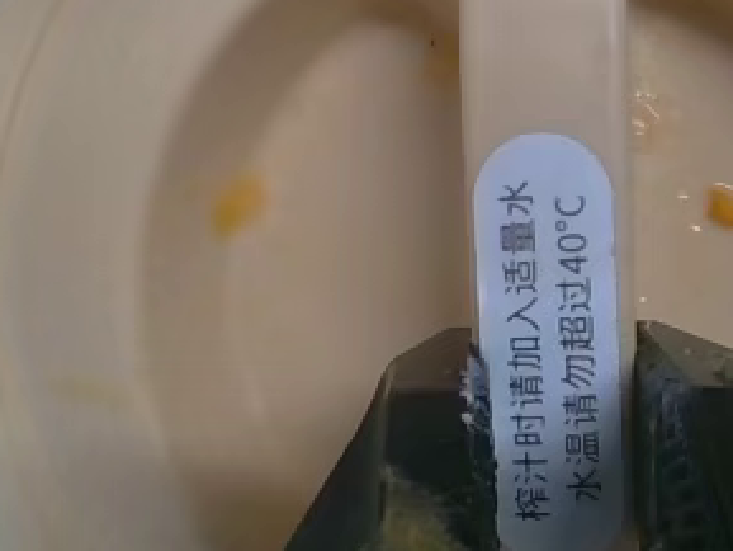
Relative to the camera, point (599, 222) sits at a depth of 9 centimeters.
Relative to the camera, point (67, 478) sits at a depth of 11 centimeters.
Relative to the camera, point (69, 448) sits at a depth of 11 centimeters.
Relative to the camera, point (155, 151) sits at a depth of 11 centimeters.
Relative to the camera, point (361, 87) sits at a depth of 12 centimeters.
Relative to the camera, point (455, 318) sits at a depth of 11 centimeters.
